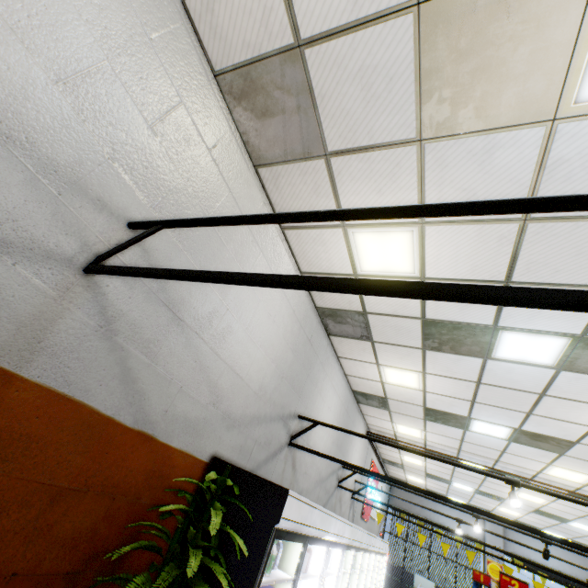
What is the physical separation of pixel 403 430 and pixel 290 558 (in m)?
6.61

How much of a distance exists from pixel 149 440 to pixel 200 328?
1014 millimetres

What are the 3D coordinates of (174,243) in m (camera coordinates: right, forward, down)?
(-1.02, 2.50, -0.43)

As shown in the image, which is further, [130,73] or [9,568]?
[130,73]

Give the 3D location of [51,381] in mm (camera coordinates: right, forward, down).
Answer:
(-1476, 1793, 535)

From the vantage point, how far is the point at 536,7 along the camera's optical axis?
176cm

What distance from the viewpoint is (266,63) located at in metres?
2.51

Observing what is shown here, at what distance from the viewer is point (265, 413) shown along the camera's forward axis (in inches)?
159

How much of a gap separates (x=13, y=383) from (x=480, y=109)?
3.58m

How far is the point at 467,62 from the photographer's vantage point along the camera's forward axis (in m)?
2.06

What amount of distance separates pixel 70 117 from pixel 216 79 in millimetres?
1502

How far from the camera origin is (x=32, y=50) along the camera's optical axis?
1598mm

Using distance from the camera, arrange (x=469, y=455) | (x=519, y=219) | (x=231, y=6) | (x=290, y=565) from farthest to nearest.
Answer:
(x=469, y=455) > (x=290, y=565) > (x=519, y=219) > (x=231, y=6)

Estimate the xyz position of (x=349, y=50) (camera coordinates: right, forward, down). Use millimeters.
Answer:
(424, 2240, -1852)

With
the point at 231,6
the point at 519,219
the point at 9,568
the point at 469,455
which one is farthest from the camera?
the point at 469,455

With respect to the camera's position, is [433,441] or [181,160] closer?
[181,160]

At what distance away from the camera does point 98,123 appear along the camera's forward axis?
1.91m

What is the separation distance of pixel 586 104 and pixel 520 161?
470 mm

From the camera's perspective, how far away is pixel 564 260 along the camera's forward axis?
292cm

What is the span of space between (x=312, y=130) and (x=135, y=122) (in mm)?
1527

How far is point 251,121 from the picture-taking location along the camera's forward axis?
2.96 meters

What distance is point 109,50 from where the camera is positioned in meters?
1.94
